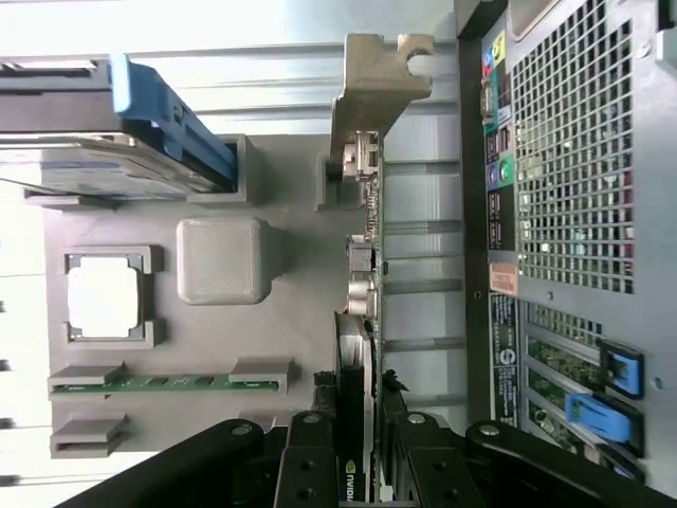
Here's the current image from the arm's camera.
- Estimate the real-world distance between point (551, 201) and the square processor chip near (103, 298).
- 26.0 cm
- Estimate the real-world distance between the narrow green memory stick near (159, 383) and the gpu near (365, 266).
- 18.5 cm
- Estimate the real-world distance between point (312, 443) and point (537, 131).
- 18.2 cm
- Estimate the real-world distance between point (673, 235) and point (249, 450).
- 13.5 cm
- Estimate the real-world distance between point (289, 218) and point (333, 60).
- 11.0 cm
